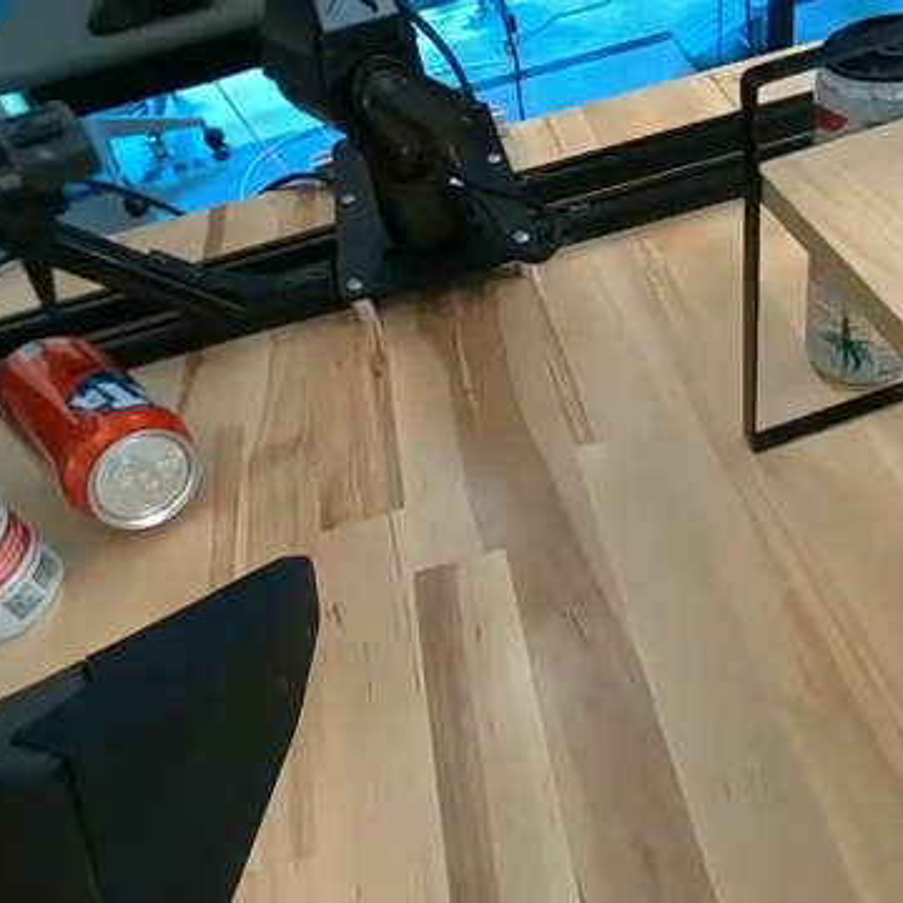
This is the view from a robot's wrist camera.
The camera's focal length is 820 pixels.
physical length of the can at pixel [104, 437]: 0.123 metres
